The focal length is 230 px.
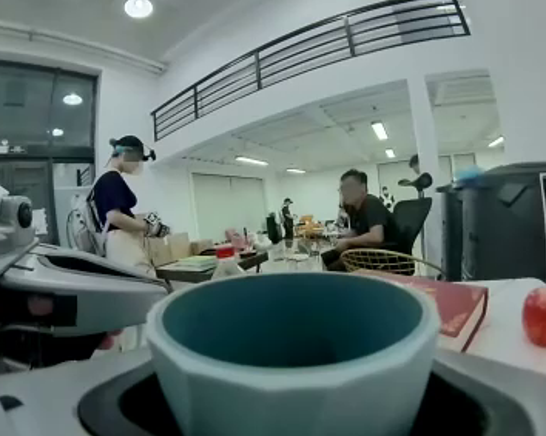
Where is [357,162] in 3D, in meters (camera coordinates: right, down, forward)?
(2.534, -1.717, 6.736)

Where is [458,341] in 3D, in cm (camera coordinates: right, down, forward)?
(21.7, 14.4, 20.3)

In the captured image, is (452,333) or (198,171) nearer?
(452,333)

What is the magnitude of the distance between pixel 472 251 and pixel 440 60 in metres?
2.37

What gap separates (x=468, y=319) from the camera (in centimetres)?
21.8

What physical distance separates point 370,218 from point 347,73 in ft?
7.16

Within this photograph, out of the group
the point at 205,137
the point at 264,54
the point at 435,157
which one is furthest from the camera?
the point at 205,137

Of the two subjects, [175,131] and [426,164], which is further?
[175,131]

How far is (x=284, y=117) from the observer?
3.48 meters

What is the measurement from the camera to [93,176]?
4468 mm

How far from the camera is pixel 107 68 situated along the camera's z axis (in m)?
4.28

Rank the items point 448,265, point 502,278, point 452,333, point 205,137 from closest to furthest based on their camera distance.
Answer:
point 452,333, point 502,278, point 448,265, point 205,137

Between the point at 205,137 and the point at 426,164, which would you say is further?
the point at 205,137

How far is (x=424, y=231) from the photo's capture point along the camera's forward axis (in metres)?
2.30

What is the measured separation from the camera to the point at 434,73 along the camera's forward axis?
6.728 ft

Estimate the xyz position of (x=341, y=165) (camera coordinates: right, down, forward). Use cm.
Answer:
(204.9, -160.1, 676.2)

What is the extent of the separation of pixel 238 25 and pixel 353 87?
9.420ft

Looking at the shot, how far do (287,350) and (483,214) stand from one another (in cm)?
129.2

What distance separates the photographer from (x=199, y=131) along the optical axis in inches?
166.17

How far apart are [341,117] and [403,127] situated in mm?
1452

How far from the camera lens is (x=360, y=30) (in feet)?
8.55

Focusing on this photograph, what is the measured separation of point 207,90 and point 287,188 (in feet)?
13.55

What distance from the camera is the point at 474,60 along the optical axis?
1.76 m
